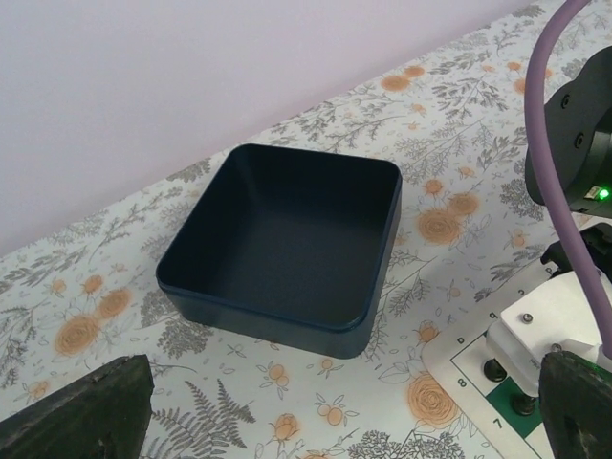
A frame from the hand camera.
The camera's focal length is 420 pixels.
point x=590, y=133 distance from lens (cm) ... 16
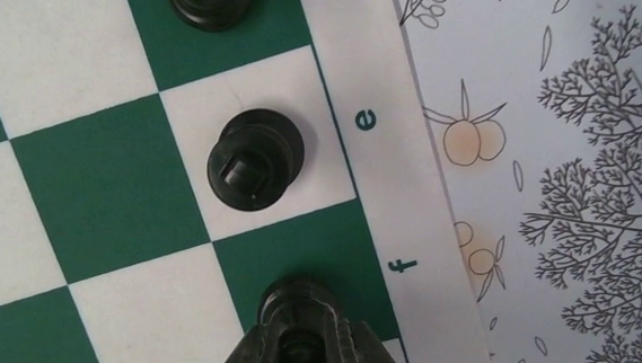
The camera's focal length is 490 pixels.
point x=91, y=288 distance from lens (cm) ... 12
